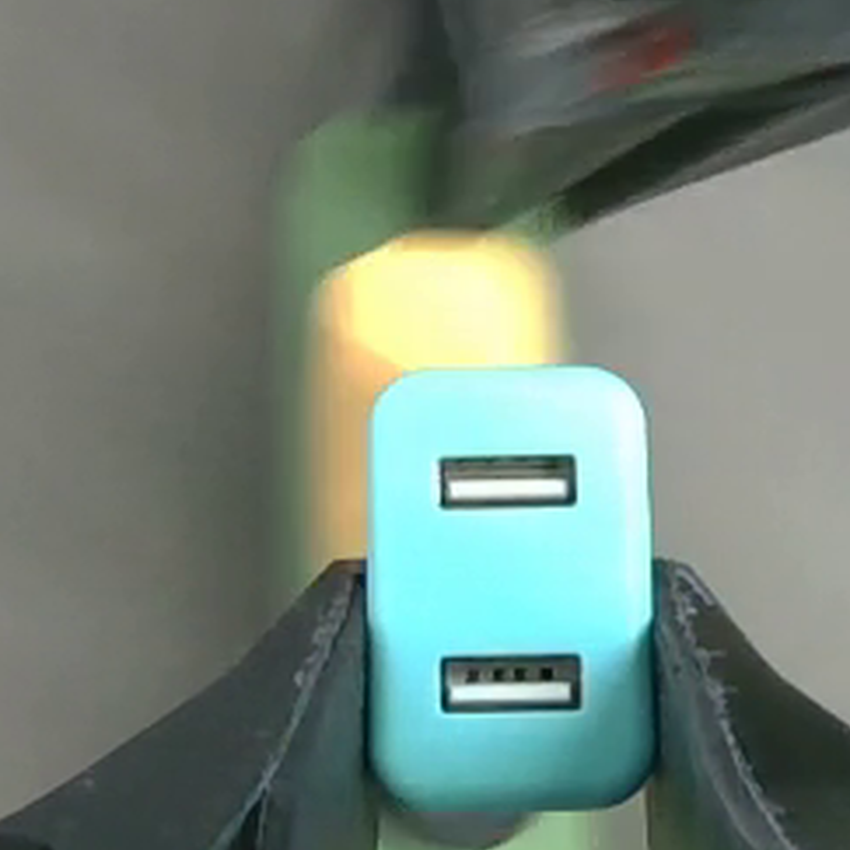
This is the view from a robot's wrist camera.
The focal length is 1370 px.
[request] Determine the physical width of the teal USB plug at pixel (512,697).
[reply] Approx. 26 millimeters
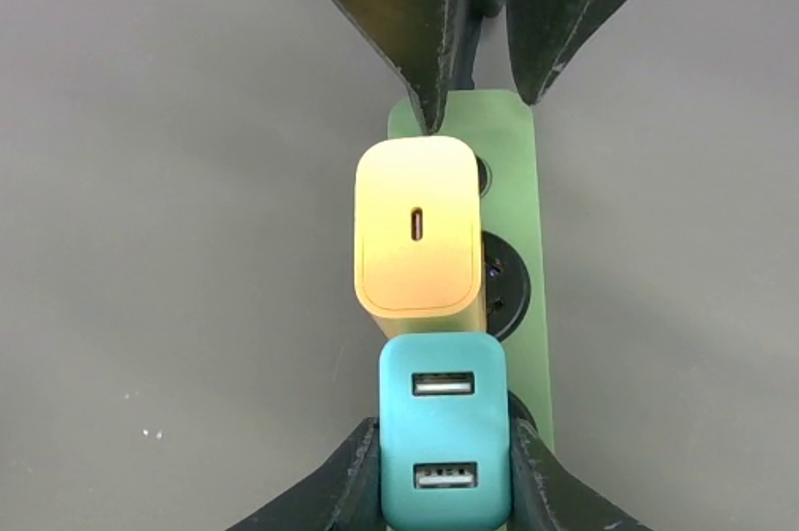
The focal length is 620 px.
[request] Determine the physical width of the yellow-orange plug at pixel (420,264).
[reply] Approx. 28 millimeters
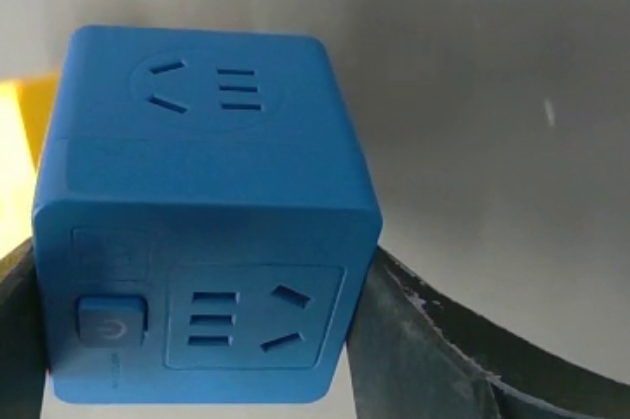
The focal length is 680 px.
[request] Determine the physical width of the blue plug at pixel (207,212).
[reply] Approx. 55 millimeters
